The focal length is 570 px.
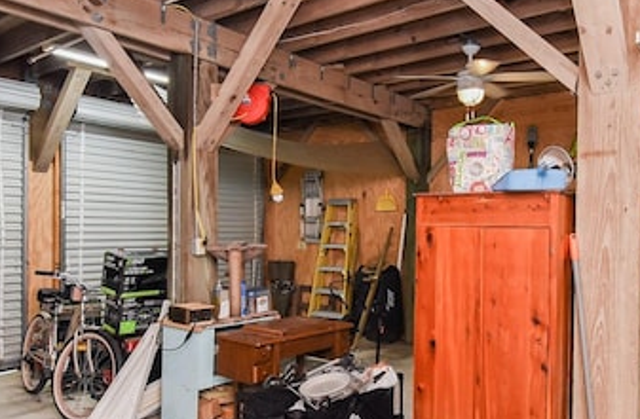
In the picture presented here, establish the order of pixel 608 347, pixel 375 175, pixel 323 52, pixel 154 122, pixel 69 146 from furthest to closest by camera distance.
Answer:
1. pixel 375 175
2. pixel 69 146
3. pixel 323 52
4. pixel 154 122
5. pixel 608 347

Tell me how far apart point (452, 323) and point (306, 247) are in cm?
500

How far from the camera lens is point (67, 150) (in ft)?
18.9

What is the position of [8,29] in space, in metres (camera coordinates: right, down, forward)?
(-2.40, -1.38, 4.75)

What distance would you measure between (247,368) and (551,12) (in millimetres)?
2964

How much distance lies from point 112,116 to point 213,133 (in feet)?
7.66

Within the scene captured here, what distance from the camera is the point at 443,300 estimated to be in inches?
98.7

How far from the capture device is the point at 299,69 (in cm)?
474

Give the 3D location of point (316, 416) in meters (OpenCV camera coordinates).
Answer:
(-0.01, 0.99, 2.66)

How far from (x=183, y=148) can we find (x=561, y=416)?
9.25ft

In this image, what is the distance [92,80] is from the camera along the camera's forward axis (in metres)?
6.15

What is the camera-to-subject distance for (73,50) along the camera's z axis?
4569mm

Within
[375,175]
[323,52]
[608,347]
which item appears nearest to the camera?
[608,347]

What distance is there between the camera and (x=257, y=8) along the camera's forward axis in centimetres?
397

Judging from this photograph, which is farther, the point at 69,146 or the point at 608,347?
the point at 69,146

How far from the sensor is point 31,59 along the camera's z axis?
4.95 m

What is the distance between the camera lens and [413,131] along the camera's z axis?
6401 mm

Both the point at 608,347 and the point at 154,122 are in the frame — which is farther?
the point at 154,122

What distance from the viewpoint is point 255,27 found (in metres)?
3.74

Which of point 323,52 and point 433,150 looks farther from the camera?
point 433,150

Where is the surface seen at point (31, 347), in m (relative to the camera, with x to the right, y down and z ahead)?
(-2.29, 1.12, 4.66)

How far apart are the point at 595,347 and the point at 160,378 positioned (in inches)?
112

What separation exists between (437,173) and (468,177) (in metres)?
3.88
